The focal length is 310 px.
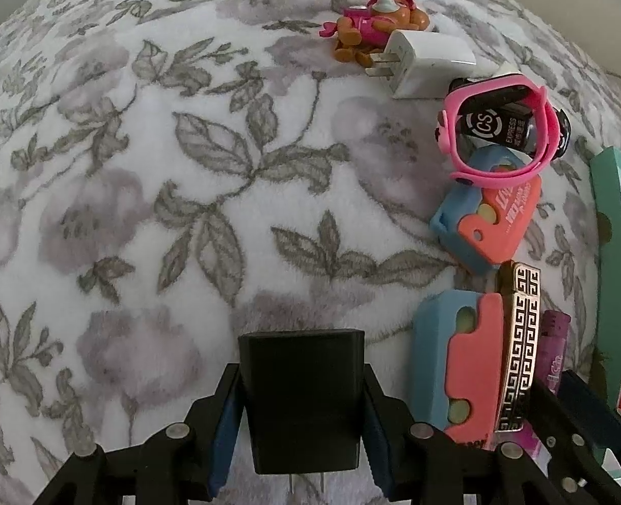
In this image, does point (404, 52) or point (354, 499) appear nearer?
point (354, 499)

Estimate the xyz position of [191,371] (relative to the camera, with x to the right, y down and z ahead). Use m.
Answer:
(-0.050, 0.049, 0.117)

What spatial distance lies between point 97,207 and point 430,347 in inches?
6.69

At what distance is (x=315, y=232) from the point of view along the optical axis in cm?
13.7

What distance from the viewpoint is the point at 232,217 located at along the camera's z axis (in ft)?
0.447

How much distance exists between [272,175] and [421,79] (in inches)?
3.83

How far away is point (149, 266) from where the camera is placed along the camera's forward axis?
12.7cm

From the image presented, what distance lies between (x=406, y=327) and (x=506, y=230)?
0.214 feet

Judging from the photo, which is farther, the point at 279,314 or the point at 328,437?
the point at 279,314

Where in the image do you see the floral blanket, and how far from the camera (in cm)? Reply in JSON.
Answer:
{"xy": [119, 197], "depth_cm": 13.5}

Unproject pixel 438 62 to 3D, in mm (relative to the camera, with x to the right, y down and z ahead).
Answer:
(66, -100, 131)

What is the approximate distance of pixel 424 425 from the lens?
0.071 metres

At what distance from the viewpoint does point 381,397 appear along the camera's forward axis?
87 millimetres

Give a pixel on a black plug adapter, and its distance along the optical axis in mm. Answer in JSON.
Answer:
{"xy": [303, 396], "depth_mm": 93}

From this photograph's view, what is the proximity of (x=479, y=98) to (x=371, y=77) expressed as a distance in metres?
0.073

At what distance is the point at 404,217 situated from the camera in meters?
0.142

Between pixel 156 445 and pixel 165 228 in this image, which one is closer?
pixel 156 445

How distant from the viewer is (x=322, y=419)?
0.305 ft

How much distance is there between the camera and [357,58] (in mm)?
166
